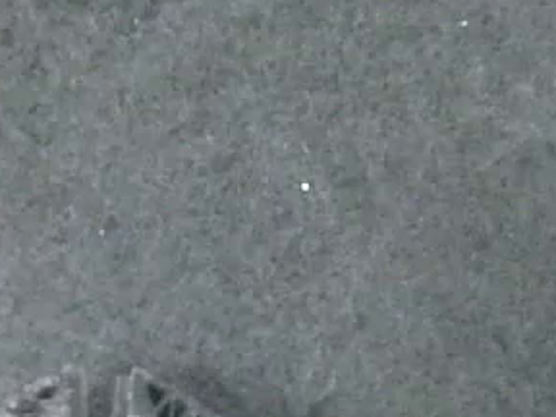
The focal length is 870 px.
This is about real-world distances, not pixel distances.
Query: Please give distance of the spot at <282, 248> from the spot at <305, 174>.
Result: approx. 1.3 cm
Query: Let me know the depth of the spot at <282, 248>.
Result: approx. 14.2 cm
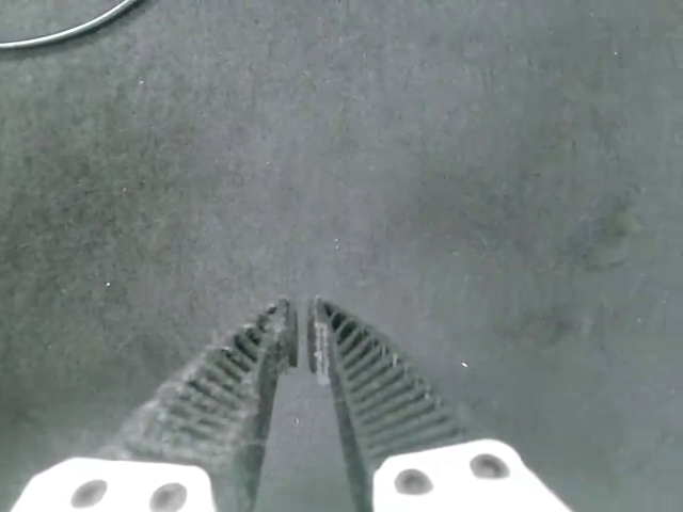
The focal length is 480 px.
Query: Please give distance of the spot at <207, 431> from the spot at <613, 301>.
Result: approx. 20.0 cm
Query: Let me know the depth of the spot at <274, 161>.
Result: approx. 19.9 cm
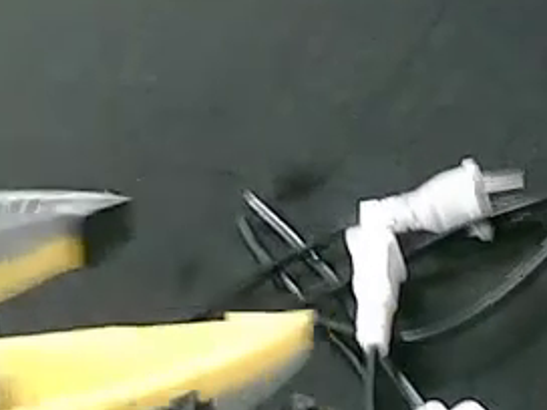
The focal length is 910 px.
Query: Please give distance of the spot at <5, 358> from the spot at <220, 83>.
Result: approx. 28.1 cm
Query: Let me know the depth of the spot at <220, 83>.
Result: approx. 42.5 cm
